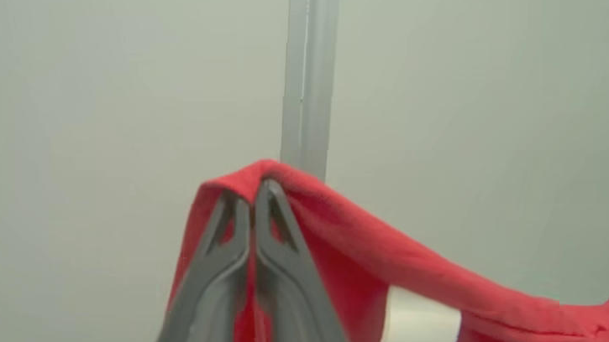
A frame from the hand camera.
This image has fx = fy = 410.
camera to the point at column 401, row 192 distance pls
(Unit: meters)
Around 0.660 meters.
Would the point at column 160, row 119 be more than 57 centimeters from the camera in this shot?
nope
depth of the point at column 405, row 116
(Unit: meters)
Looks like 0.646 meters.
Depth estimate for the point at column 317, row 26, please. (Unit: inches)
Its depth is about 21.5 inches.
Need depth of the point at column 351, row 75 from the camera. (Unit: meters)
Around 0.583 meters.
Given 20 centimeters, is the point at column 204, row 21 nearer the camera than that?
nope
